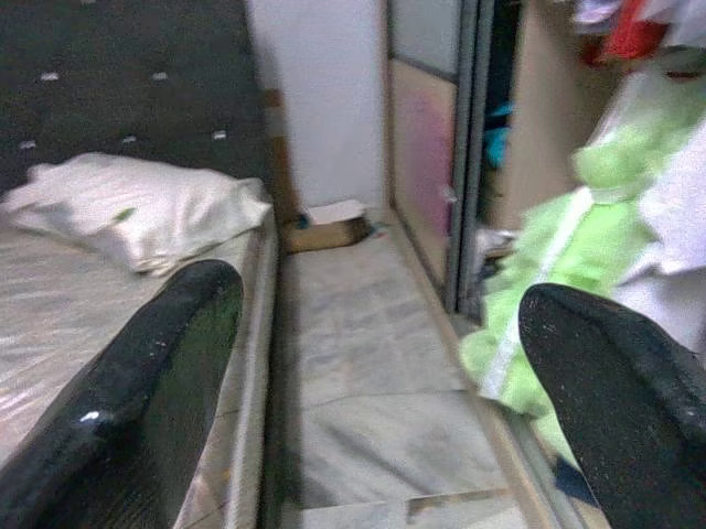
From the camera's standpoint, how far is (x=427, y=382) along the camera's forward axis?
3.636 feet

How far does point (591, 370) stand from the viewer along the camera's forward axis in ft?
0.253

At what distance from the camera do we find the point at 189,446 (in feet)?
0.256

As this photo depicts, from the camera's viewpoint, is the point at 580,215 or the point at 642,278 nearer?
the point at 642,278

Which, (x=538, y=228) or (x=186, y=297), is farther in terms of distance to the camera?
(x=538, y=228)

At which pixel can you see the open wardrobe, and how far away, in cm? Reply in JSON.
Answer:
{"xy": [474, 131], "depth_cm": 98.9}

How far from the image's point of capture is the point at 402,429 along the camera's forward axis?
100.0cm

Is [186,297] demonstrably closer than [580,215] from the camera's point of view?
Yes

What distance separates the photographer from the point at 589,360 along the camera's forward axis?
0.253 ft

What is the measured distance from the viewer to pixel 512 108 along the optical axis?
1.008m

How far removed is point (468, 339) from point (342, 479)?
381 millimetres

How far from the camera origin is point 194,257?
3.125 ft

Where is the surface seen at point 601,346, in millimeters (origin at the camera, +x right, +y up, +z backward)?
(40, -14, -73)

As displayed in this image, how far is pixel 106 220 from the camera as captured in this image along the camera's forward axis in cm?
92.3

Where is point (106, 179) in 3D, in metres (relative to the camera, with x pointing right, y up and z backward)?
(-0.572, 0.194, -1.026)

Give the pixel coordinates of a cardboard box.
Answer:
(325,226)

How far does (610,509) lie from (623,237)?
653 millimetres

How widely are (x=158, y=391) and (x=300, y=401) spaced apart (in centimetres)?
107.3

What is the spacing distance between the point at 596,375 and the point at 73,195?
1.163 metres
